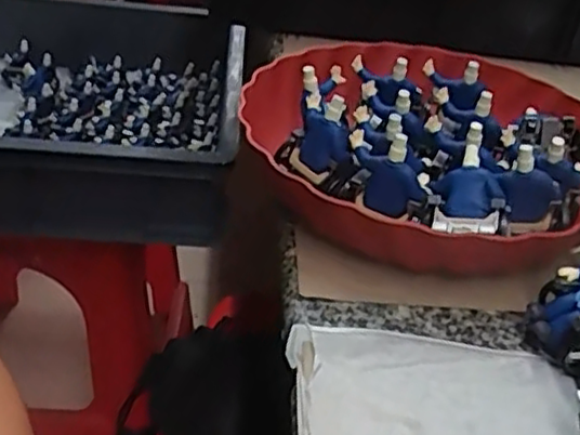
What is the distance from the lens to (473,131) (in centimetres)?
42.4

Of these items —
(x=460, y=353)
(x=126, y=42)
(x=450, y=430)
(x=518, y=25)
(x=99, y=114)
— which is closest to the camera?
(x=450, y=430)

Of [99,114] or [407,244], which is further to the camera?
[99,114]

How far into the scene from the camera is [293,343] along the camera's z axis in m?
0.367

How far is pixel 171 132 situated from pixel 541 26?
1.504 ft

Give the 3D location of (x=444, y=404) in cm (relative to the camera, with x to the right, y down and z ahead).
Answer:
(7.2, 8.7, 34.7)

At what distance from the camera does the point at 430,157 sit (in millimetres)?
455

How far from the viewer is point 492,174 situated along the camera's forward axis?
40.6 centimetres

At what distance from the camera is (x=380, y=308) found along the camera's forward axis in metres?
0.389

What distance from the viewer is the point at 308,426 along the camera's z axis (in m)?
0.325

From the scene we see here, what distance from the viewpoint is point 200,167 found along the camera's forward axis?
2.420 ft

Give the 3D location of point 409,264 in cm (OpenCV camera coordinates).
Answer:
(6.5, 2.6, 40.3)

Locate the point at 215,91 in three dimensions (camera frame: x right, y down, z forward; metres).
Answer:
(-0.100, -0.170, 1.008)

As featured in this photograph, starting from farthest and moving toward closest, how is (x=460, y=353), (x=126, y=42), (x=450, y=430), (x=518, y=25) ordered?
1. (x=126, y=42)
2. (x=518, y=25)
3. (x=460, y=353)
4. (x=450, y=430)

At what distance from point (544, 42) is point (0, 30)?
2.463 feet

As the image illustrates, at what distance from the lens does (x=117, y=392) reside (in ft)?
3.415

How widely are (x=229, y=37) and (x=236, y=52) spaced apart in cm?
2.6

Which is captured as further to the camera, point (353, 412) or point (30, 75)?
point (30, 75)

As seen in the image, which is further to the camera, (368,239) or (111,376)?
(111,376)

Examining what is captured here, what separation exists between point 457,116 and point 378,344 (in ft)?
0.632

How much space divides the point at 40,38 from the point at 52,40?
1.6cm

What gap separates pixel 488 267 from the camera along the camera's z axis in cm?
40.6

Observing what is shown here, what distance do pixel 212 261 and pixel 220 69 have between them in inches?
22.33
